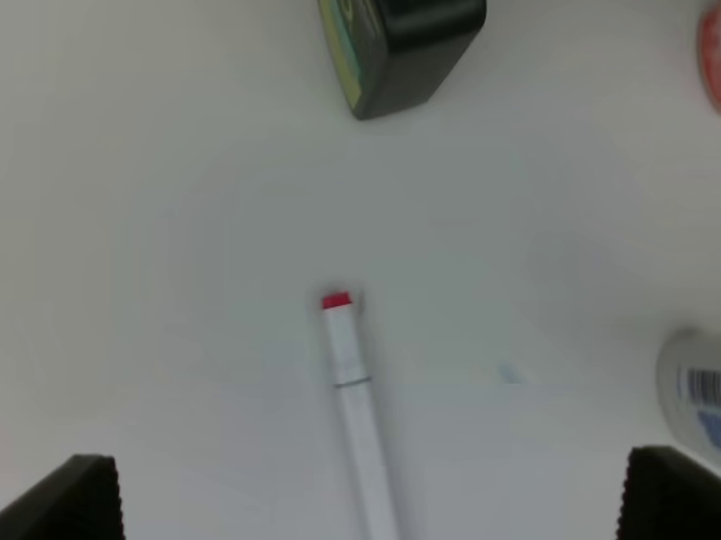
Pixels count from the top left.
the marker located at 358,423 distance from viewpoint (mm):
337
camera depth of point 79,539 (mm):
103
distance from the marker located at 358,423 to point 30,246 (mm):
156
depth to point 637,487 (mm):
116
line length point 340,277 to point 79,539 (mm):
243
point 340,277 z-depth (mm):
342
measured depth of point 30,246 (mm):
326
point 445,280 camera depth (mm):
348
